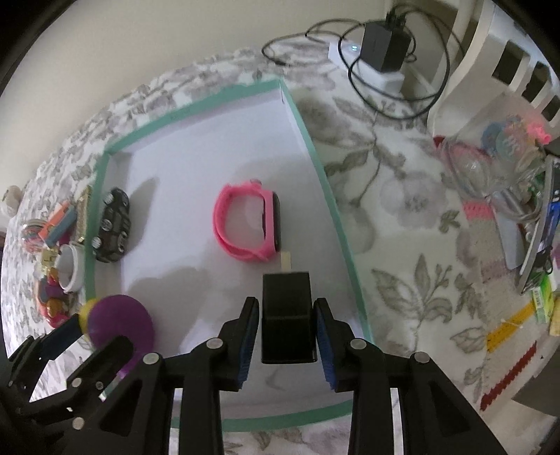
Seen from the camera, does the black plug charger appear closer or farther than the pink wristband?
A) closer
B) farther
A
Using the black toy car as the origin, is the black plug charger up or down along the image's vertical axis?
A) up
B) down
B
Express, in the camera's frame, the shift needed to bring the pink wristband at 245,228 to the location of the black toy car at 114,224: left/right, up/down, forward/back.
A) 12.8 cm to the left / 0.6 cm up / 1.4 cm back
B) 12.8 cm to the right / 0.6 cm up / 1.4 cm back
A
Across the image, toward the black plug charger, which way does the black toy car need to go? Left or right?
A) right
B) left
A
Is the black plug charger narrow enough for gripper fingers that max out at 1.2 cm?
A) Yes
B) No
B
